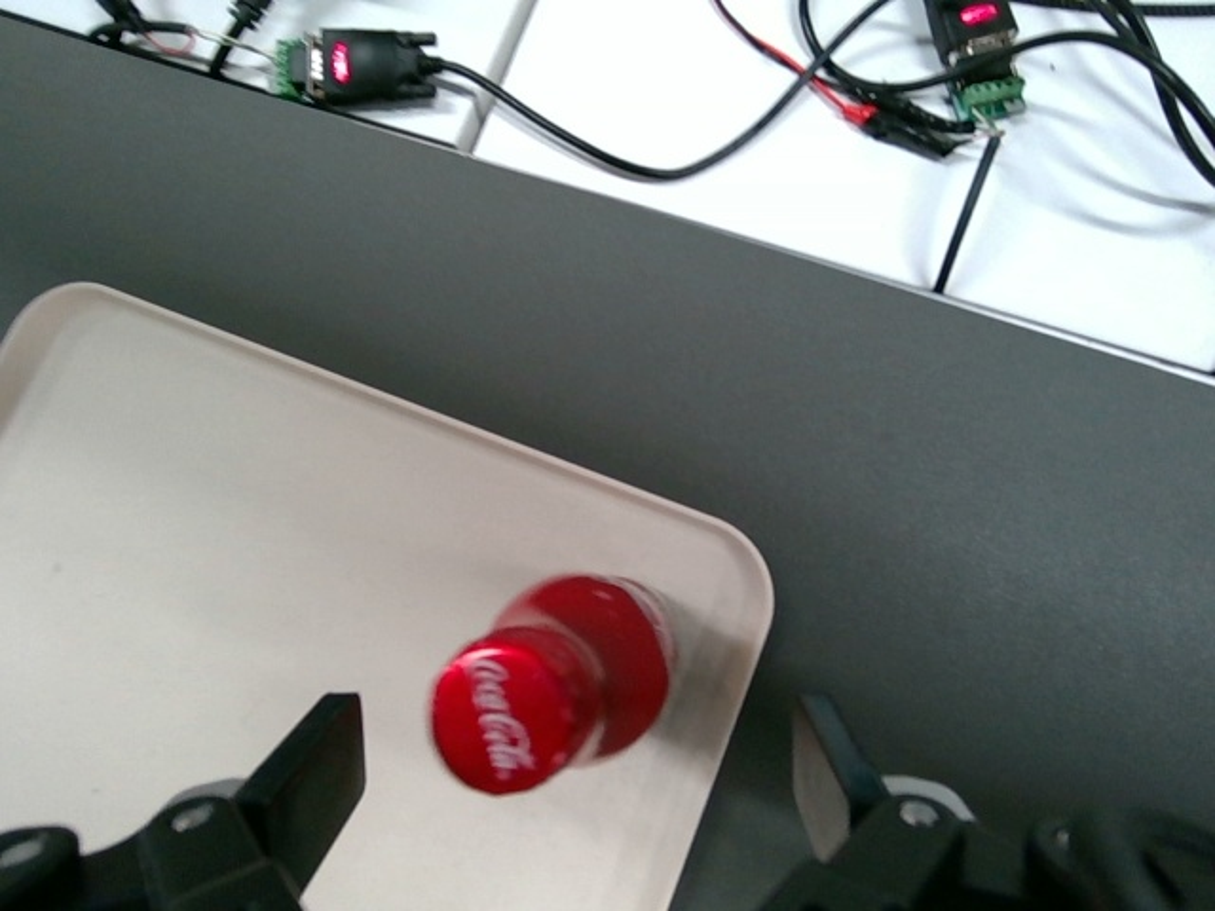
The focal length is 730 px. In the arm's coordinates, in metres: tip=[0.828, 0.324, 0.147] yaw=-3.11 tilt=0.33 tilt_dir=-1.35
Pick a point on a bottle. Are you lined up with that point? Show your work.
Bottle: pixel (551, 687)
Where the gripper would land: (570, 707)
Error right in the image ≈ 0.001 m
Error up in the image ≈ 0.007 m
Image right, in the arm's axes = (cos(yaw), sin(yaw)) = (cos(-3.11), sin(-3.11)) = (-1.000, -0.032)
Image up, in the arm's axes = (-sin(yaw), cos(yaw)) = (0.032, -1.000)
Move = error right × image right + error up × image up = 0.001 × (-1.000, -0.032) + 0.007 × (0.032, -1.000) = (-0.001, -0.007) m
Goal = tip + move = (0.828, 0.324) + (-0.001, -0.007) = (0.827, 0.317) m
Distance to move = √((-0.001)² + (-0.007)²) = 0.007 m
Lined up (within 0.02 m)? 0.007 < 0.02, so yes
